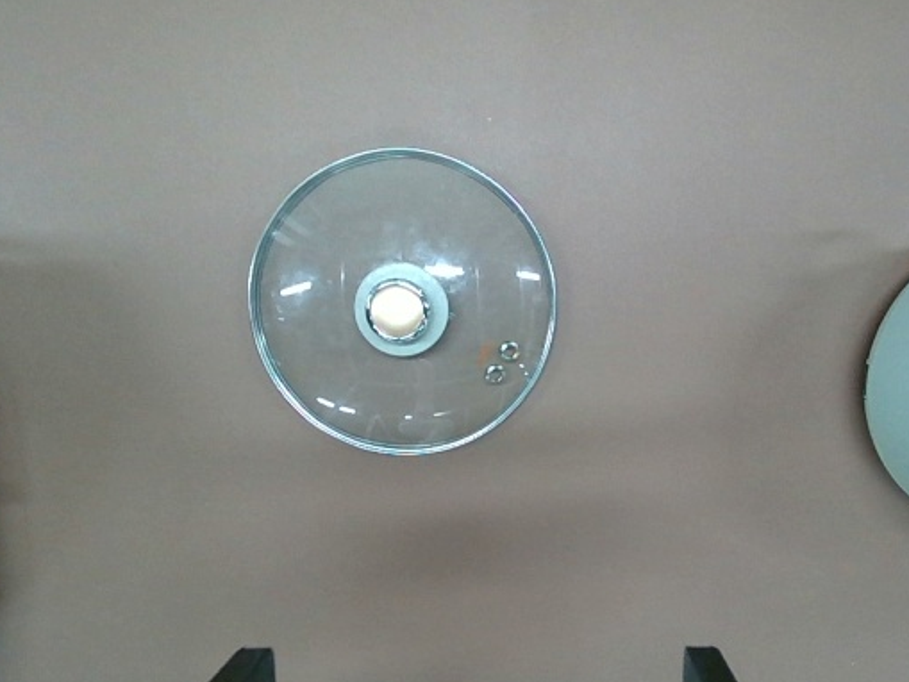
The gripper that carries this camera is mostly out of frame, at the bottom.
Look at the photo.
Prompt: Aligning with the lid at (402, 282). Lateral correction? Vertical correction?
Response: left: 7.9cm; up: 11.9cm

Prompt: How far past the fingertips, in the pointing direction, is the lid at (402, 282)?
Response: 35.0cm

